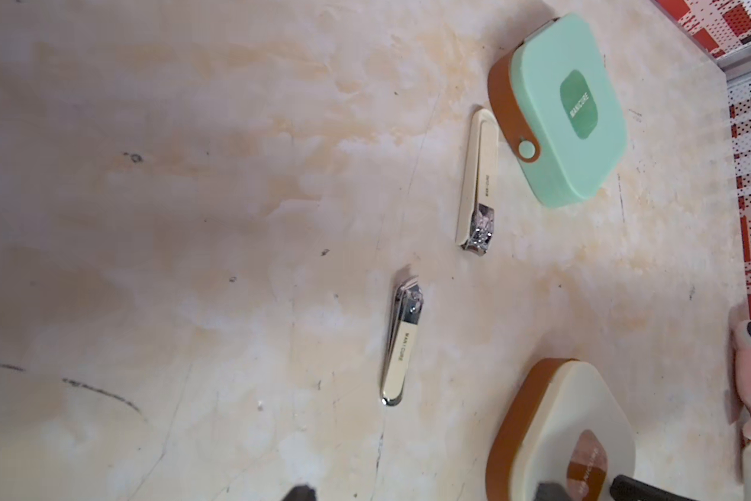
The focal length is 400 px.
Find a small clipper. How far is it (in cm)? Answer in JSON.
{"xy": [475, 211], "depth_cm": 22.9}
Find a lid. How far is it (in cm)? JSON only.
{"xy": [562, 87], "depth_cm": 26.5}
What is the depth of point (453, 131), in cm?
23.9
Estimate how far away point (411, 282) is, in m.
0.21
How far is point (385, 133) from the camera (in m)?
0.21
